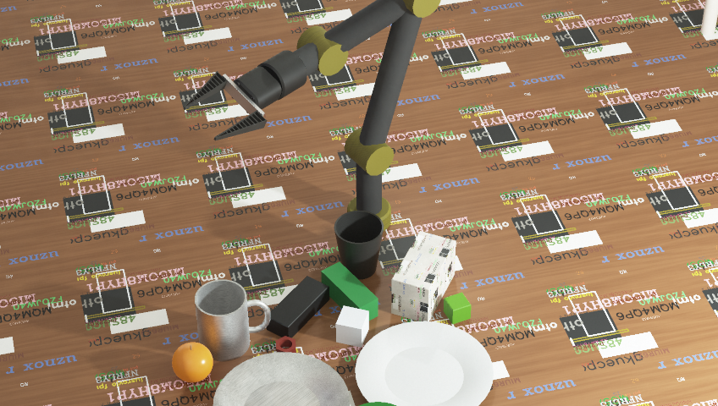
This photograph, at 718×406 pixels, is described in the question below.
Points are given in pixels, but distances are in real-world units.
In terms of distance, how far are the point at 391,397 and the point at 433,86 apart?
0.813 meters

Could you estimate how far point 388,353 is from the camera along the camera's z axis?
8.684 feet

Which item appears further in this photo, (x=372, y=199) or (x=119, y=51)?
(x=119, y=51)

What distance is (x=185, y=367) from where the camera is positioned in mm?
2573

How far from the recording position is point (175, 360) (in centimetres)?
258.4

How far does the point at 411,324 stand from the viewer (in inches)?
105.71

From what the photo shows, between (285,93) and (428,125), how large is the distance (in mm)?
558

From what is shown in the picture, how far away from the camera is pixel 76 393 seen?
259.6 cm

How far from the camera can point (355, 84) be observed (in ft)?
10.463

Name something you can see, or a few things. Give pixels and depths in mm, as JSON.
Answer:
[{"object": "block", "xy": [298, 307], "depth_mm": 2689}, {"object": "mug", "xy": [226, 319], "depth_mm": 2582}]

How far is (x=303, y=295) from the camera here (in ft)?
8.888

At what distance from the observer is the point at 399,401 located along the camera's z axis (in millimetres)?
2572

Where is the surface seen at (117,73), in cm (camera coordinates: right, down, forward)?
(-47.6, -25.6, 322.0)

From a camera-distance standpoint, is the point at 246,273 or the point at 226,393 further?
the point at 246,273

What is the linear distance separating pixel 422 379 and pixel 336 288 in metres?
0.225

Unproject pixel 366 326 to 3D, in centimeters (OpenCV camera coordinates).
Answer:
(1.2, 20.1, 267.1)

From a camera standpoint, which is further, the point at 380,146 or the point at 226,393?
the point at 380,146

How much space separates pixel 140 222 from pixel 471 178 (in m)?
0.602
